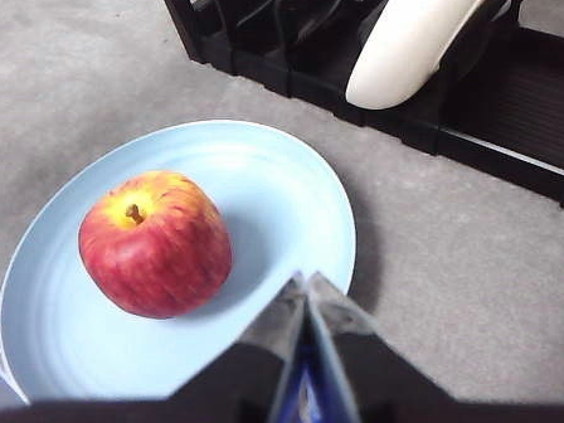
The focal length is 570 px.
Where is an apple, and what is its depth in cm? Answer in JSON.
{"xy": [155, 243], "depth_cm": 26.3}
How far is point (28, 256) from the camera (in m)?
0.333
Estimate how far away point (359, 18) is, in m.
0.441
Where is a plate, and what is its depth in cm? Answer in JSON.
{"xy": [273, 197], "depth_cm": 34.8}
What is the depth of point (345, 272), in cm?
29.0
